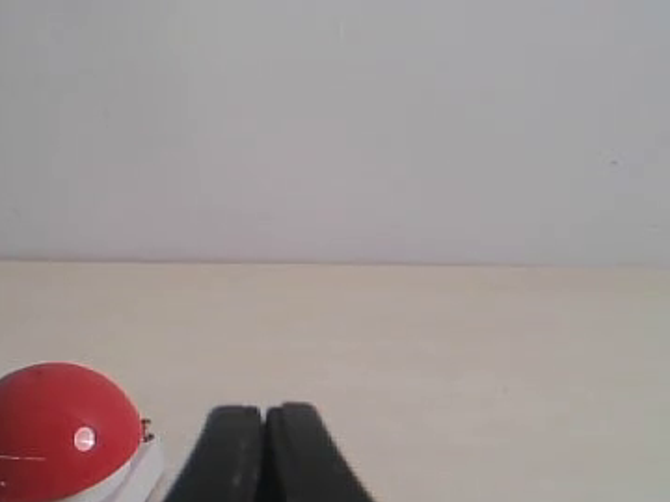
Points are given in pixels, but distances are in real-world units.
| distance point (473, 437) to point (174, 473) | 16.2 cm |
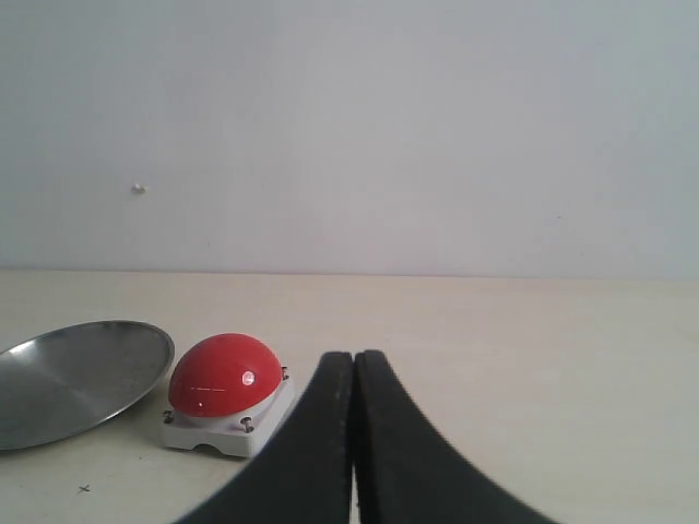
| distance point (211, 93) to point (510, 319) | 44.7 cm |
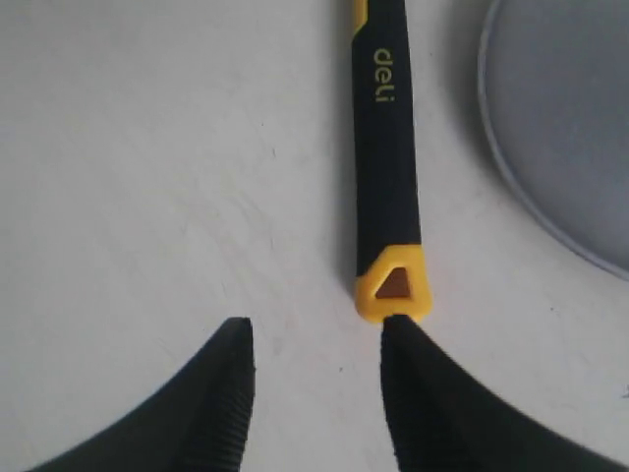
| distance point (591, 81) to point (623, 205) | 6.3 cm |
